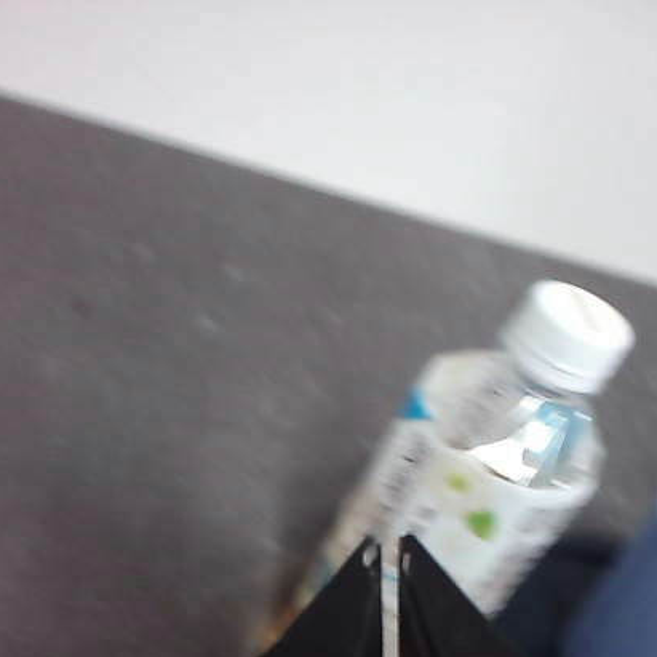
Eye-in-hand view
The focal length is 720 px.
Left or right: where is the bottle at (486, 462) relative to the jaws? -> right
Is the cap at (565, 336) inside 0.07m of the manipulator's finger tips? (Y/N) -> N
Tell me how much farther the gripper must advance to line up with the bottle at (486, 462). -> approximately 3.0in
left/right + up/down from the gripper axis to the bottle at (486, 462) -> 1.0in right, then 0.8in down
